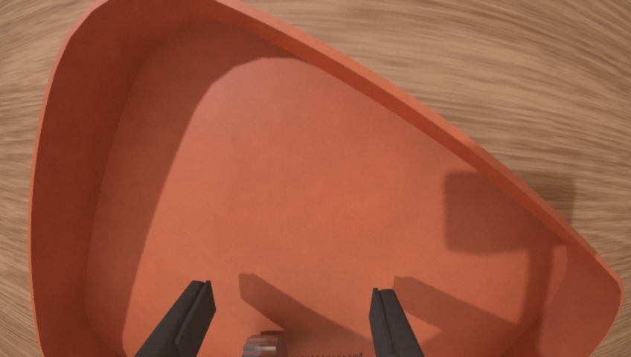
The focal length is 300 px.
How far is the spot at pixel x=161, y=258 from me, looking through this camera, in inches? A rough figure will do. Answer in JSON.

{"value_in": 5}

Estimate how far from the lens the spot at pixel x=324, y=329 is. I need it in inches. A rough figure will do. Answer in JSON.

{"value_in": 6}

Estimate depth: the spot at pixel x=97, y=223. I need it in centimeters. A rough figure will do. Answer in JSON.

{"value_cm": 13}

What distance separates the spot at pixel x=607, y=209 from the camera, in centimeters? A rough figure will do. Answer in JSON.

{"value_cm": 13}

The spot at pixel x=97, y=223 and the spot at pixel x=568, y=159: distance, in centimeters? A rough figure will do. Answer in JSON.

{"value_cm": 25}

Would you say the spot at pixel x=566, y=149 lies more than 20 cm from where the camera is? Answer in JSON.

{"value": false}

